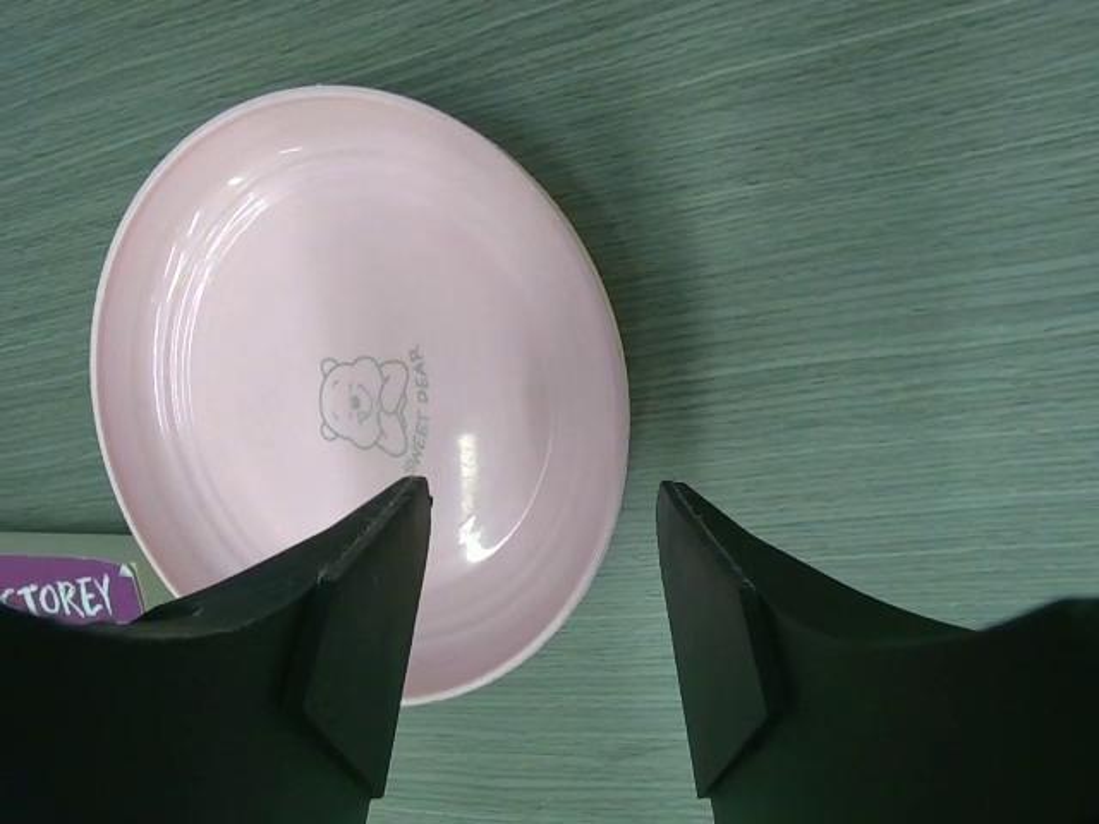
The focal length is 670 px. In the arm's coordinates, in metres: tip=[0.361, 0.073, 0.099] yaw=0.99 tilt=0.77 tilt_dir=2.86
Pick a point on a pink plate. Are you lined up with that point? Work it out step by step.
Pink plate: at (349, 304)
Going straight down, the gripper lands at: (592, 447)
Gap right in the image ≈ -0.087 m
Gap up in the image ≈ 0.042 m
Image right, in the arm's axes = (cos(yaw), sin(yaw)) = (cos(0.99), sin(0.99)) = (0.549, 0.836)
Image up, in the arm's axes = (-sin(yaw), cos(yaw)) = (-0.836, 0.549)
Move = gap right × image right + gap up × image up = -0.087 × (0.549, 0.836) + 0.042 × (-0.836, 0.549) = (-0.083, -0.050) m
New position = tip + move = (0.361, 0.073) + (-0.083, -0.050) = (0.278, 0.023) m
Length of the move = √((-0.083)² + (-0.050)²) = 0.097 m
Lined up (within 0.02 m)? 0.097 ≥ 0.02, so no
